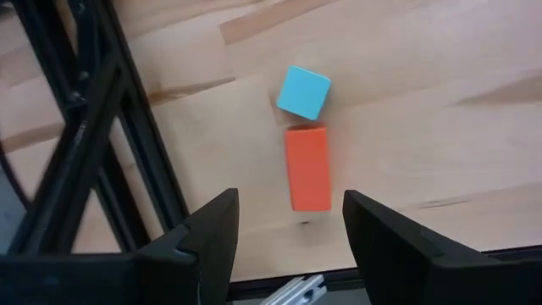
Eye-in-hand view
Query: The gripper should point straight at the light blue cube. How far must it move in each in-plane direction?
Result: 0.4 inches to the right / 1.2 inches up
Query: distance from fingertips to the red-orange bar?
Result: approximately 3.5 inches
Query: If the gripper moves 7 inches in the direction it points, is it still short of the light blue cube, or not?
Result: nope
